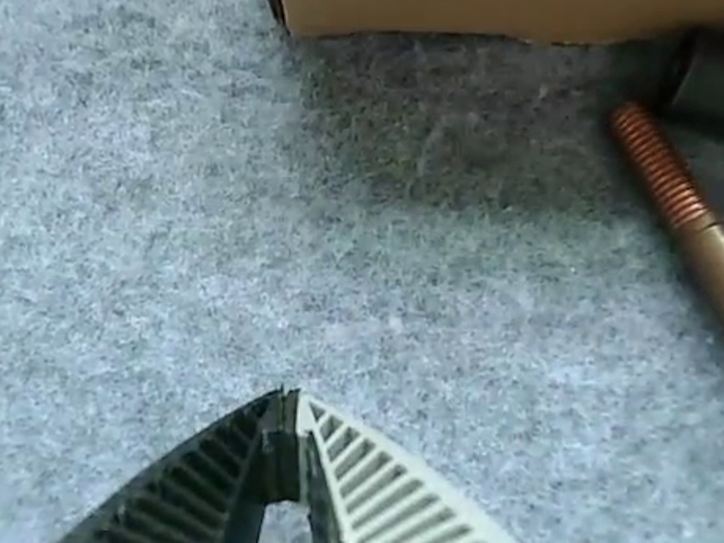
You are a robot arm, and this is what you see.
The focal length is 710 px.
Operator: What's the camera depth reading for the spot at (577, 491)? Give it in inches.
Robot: Maybe 5.2 in.
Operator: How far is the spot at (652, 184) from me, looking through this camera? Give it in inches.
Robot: About 5.5 in.
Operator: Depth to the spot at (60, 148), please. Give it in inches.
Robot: Estimated at 5.6 in.
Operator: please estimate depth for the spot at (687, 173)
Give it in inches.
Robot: Roughly 5.4 in from the viewpoint.
